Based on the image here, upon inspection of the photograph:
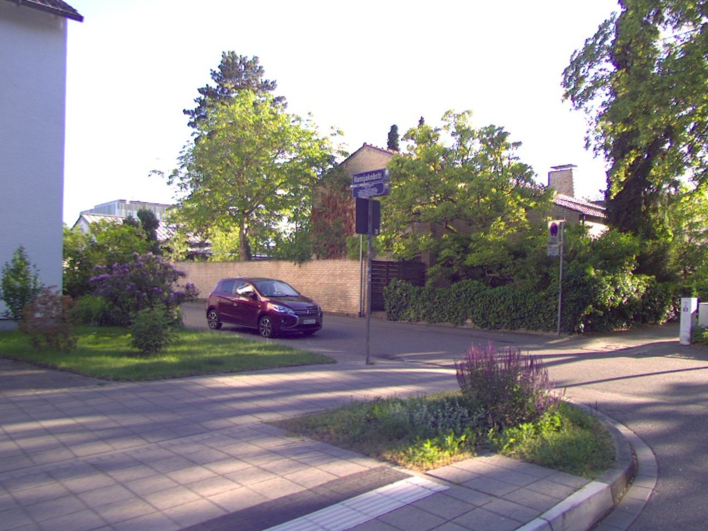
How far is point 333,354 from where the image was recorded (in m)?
10.7

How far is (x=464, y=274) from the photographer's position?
798 inches

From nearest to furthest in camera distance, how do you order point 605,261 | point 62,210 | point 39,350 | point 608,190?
point 39,350, point 62,210, point 605,261, point 608,190

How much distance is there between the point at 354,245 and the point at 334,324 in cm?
421

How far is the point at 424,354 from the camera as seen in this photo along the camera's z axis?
1167 centimetres

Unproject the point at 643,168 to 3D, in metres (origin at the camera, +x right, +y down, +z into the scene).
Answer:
(10.97, -3.55, 22.20)

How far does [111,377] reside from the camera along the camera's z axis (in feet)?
23.1

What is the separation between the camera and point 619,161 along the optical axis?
19.7m

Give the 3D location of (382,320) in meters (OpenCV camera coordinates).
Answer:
(1.00, 1.86, 19.63)

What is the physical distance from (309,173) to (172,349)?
53.8 feet

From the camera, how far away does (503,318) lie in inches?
668

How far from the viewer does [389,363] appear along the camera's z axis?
32.3 ft

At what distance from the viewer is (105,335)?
998 cm

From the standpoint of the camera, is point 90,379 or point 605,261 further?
point 605,261

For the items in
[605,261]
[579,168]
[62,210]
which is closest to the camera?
[62,210]

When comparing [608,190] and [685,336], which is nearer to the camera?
[685,336]

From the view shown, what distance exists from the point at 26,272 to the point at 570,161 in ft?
183

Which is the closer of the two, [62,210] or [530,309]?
[62,210]

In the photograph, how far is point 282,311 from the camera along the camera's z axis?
564 inches

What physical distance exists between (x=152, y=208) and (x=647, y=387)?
33.2 meters

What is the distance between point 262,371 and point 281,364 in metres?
0.55

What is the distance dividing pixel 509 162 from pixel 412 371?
1249 centimetres

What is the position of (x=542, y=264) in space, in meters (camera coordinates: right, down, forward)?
(5.39, -0.02, 16.50)
